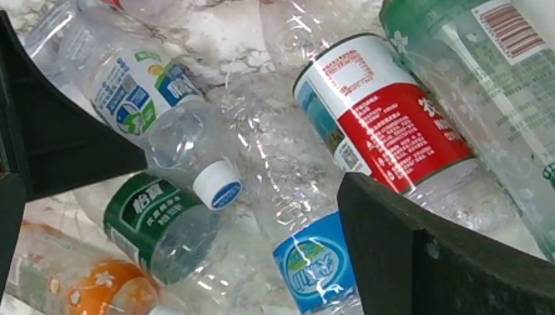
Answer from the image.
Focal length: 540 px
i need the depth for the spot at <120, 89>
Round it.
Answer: 38 cm
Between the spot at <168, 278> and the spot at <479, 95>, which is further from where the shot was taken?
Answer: the spot at <168, 278>
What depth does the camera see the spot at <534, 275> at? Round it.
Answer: 8 cm
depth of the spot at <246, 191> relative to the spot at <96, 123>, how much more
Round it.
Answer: 8 cm
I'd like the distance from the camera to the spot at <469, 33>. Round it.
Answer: 27 cm
